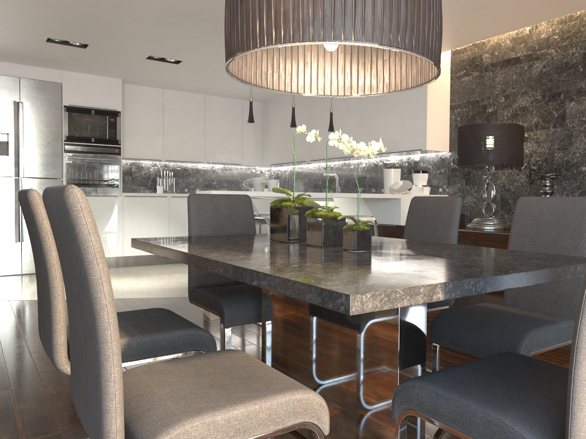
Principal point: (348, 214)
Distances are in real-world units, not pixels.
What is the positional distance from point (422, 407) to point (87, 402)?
29.6 inches

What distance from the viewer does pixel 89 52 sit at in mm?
5445

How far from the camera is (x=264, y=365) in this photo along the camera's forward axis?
138 centimetres

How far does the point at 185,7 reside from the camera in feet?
13.5

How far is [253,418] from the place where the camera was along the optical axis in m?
1.11

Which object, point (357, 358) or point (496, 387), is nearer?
point (496, 387)

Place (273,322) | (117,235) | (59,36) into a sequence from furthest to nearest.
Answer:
(117,235) > (59,36) > (273,322)

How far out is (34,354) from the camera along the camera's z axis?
3.00 meters

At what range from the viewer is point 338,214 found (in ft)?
6.35

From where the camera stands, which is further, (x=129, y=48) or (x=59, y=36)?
(x=129, y=48)

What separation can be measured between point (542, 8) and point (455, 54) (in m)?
1.41

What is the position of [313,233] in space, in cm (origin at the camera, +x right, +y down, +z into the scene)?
(-13, 7, 193)

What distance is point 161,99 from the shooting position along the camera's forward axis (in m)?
7.19

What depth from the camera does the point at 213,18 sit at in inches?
172

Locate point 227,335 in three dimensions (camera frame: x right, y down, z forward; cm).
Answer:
(-55, 55, 227)

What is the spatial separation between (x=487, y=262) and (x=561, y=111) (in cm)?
347

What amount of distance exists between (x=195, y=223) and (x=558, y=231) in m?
1.78

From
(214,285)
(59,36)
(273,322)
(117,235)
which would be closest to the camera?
(273,322)

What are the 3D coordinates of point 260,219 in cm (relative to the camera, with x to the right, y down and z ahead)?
(-70, 4, 400)

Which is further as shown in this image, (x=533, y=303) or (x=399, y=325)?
(x=533, y=303)

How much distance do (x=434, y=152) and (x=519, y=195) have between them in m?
1.15

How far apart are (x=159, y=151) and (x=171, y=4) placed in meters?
3.47

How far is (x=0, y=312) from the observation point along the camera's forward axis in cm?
405
